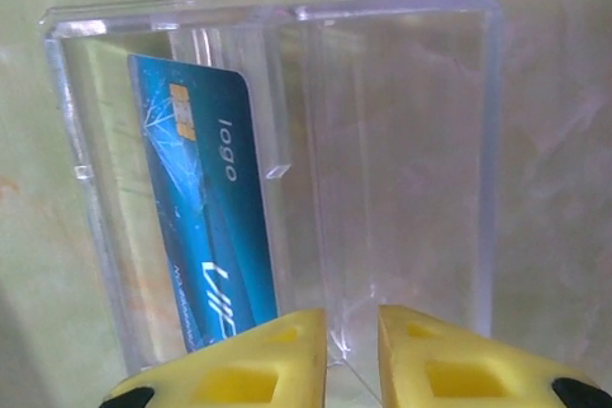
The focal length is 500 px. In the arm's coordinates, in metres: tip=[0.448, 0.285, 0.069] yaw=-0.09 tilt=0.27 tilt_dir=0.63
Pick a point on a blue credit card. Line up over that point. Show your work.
Blue credit card: at (194, 107)
Where the gripper would land: (313, 219)
Offset right in the image ≈ -0.026 m
Offset up in the image ≈ 0.042 m
Image right, in the arm's axes = (cos(yaw), sin(yaw)) = (cos(-0.09), sin(-0.09)) = (0.996, -0.090)
Image up, in the arm's axes = (-sin(yaw), cos(yaw)) = (0.090, 0.996)
Move = offset right * image right + offset up * image up = -0.026 * (0.996, -0.090) + 0.042 * (0.090, 0.996) = (-0.022, 0.044) m
New position = tip + move = (0.448, 0.285) + (-0.022, 0.044) = (0.426, 0.329) m
Distance to move = sqrt((-0.022)^2 + 0.044^2) = 0.049 m
Lined up already (within 0.02 m)? 0.049 >= 0.02, so no
